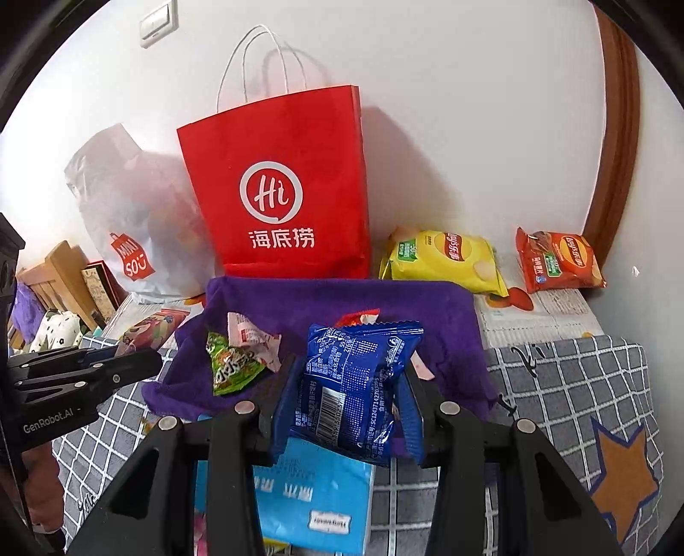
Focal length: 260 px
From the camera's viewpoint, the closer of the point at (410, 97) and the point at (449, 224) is the point at (410, 97).
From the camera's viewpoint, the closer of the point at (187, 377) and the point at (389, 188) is the point at (187, 377).
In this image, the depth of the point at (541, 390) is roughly 21.8 cm.
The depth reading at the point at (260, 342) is 24.8 cm.
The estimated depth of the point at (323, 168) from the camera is 26.8 cm.
